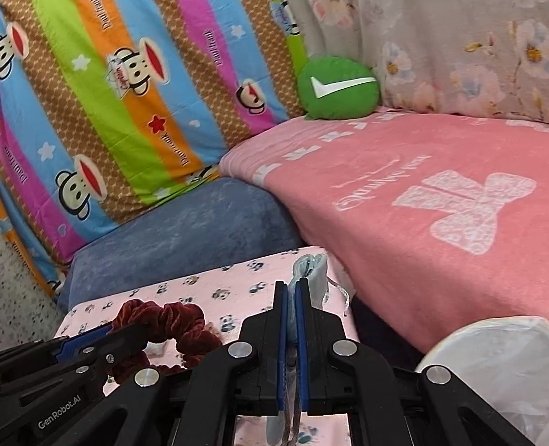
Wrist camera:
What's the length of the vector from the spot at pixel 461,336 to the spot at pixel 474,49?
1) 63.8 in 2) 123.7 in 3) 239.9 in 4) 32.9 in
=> 4)
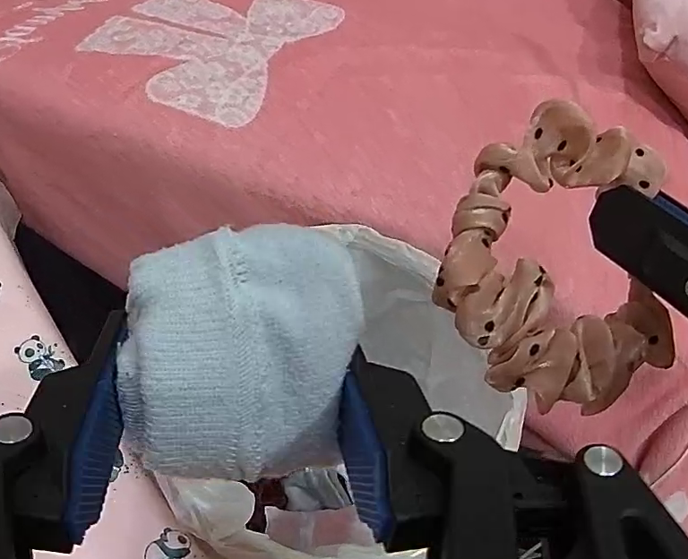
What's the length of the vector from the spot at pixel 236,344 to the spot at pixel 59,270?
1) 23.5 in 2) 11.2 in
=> 1)
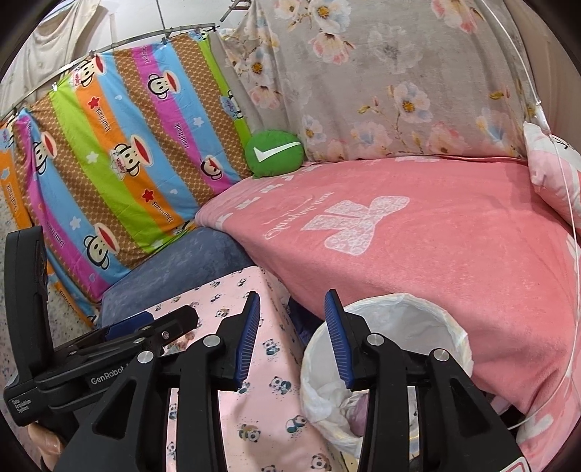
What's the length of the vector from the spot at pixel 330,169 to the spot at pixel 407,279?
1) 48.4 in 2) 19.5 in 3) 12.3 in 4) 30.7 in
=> 4)
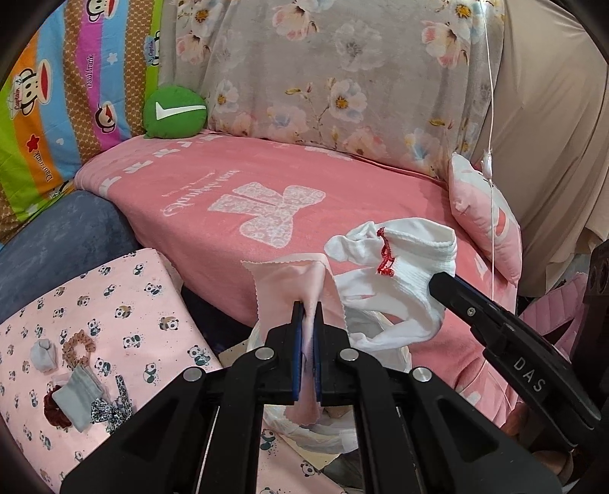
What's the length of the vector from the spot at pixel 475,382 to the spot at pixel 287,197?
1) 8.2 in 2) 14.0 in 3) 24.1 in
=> 3)
